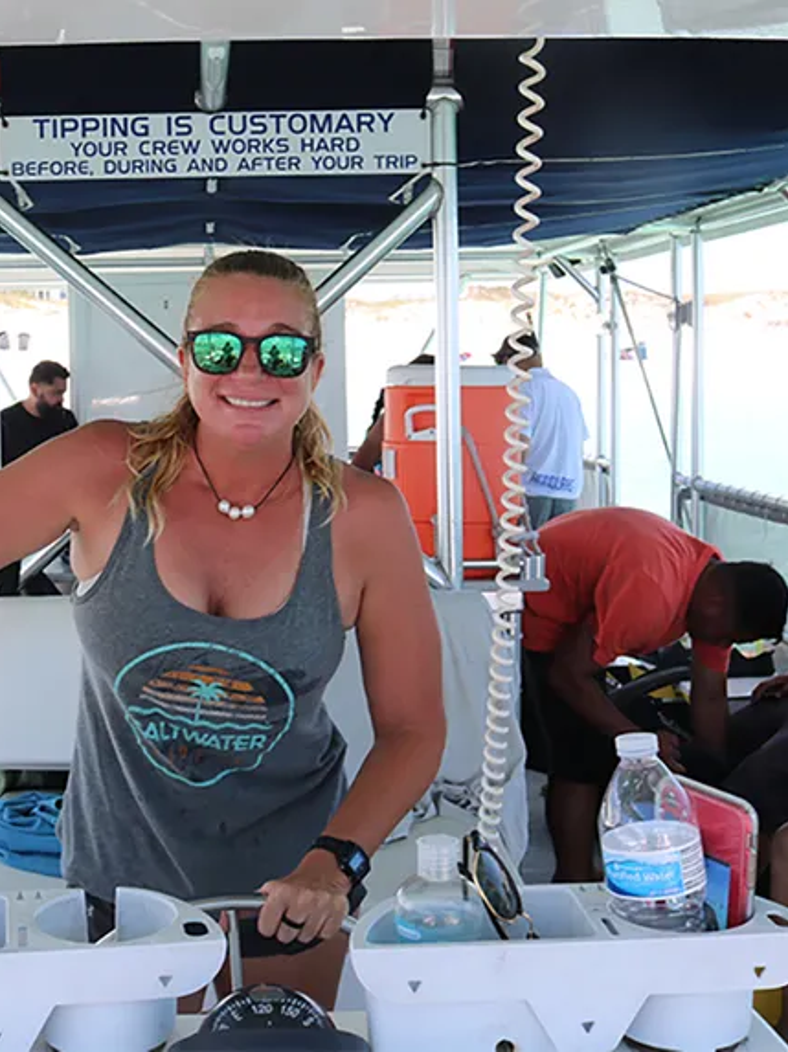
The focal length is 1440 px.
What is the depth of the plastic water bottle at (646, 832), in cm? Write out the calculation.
Edges: (641, 733), (661, 930)
Actual span ~ 16.2 cm
Apparent span = sqrt((661 - 641)**2 + (930 - 733)**2) = 198 px
Distance from the camera = focal length * actual span / apparent span = 1440 * 16.2 / 198 = 117.8 cm
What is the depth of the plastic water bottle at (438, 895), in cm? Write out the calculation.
Edges: (444, 834), (444, 943)
Actual span ~ 9.1 cm
Apparent span = 943 - 834 = 109 px
Distance from the camera = focal length * actual span / apparent span = 1440 * 9.1 / 109 = 120.2 cm
